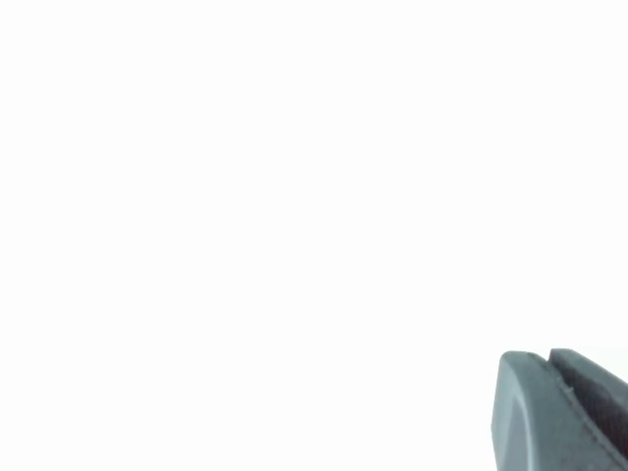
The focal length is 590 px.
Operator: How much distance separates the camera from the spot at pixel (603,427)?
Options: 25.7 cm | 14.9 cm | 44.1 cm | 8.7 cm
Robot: 8.7 cm
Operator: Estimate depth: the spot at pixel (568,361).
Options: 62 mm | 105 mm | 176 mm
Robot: 105 mm
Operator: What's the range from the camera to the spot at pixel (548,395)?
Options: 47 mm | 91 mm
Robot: 91 mm
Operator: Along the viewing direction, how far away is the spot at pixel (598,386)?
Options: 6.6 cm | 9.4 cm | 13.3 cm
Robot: 9.4 cm
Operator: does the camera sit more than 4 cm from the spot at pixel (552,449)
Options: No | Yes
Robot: Yes
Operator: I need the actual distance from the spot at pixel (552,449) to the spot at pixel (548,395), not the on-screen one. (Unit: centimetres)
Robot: 1.7 cm
